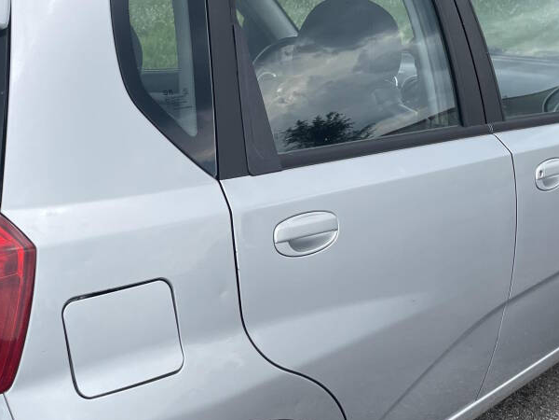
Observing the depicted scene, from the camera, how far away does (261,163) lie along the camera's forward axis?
83.2 inches

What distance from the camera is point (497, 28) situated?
3.05 m

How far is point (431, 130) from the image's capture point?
2.67m

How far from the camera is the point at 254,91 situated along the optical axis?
7.11 ft

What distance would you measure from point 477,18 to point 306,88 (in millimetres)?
770

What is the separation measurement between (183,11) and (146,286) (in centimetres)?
60

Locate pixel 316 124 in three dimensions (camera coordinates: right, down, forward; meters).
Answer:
(0.08, -0.19, 2.35)

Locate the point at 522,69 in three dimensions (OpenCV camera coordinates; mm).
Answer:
(713, -411, 3131)

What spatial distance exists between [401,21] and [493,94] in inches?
15.0

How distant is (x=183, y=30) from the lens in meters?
2.06

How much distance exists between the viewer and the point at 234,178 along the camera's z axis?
204cm

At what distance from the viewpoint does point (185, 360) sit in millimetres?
1864

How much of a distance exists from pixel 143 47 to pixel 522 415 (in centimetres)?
251

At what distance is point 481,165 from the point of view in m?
2.73

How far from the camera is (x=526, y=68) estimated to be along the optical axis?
10.4 feet

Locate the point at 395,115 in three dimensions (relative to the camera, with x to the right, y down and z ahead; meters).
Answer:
(0.29, -0.23, 2.59)

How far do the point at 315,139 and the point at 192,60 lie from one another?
398 mm
